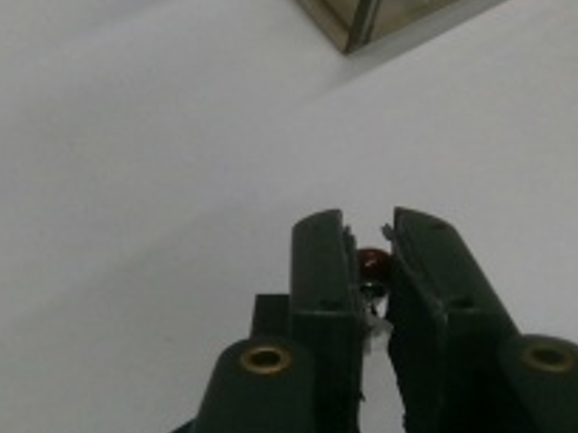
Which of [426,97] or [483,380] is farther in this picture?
[426,97]

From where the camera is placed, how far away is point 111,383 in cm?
13.1

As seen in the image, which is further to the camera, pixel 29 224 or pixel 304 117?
pixel 304 117

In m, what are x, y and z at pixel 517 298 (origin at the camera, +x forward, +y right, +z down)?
(0.149, 0.056, 0.020)

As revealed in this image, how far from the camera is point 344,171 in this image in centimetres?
16.2

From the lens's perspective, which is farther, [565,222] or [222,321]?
[565,222]

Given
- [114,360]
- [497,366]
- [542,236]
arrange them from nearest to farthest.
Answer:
[497,366], [114,360], [542,236]

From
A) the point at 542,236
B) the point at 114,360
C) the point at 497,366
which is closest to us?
the point at 497,366

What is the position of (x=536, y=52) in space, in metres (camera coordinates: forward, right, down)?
(0.189, 0.077, -0.051)

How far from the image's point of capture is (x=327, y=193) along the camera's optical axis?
0.158 meters

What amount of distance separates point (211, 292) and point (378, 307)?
58 millimetres

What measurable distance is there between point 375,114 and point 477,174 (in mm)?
32

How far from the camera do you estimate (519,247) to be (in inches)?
6.13

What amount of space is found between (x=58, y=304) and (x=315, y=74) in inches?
3.64

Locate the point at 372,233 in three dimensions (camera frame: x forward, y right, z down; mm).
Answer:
(154, 21, 4)

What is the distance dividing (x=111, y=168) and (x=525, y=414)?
0.395 feet

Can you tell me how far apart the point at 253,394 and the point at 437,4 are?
6.09 inches

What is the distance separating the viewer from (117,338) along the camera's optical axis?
0.136m

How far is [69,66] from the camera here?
16.9 centimetres

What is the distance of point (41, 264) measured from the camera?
0.142 meters

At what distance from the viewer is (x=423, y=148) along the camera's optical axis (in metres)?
0.168

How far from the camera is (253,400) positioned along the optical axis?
0.211ft

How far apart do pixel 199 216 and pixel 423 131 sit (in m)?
0.066
